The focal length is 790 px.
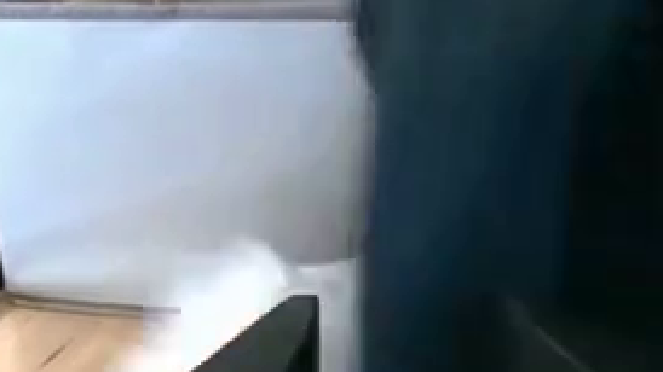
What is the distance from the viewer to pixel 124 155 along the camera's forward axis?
1.646 feet

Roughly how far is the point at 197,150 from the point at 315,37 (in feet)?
0.35

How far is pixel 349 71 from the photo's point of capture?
1.486ft

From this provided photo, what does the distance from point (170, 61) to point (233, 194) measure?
0.09 m

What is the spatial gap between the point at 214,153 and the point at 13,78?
0.452 ft

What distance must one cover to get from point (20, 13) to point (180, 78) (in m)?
0.11

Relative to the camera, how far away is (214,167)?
49.2cm

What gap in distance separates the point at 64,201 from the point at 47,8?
128 mm

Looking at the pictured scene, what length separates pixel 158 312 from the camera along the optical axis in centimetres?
54.3

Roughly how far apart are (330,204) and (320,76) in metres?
0.08

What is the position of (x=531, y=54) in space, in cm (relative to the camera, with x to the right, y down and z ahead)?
(2.5, -1.7, 9.9)

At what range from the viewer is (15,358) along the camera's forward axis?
489mm

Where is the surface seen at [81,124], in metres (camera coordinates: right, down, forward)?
(-0.159, -0.039, 0.500)

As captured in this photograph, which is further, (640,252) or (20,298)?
(20,298)

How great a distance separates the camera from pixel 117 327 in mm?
528

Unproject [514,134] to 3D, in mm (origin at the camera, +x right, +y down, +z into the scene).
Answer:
(23, -7, 100)

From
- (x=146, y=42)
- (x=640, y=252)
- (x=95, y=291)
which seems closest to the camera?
(x=640, y=252)

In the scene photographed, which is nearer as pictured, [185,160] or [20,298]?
[185,160]

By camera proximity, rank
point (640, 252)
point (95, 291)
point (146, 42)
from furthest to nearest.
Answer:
point (95, 291) → point (146, 42) → point (640, 252)

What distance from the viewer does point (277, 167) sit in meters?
0.48

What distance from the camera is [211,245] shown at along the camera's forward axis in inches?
20.24

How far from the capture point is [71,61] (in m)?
0.48

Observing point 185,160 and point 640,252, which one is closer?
point 640,252
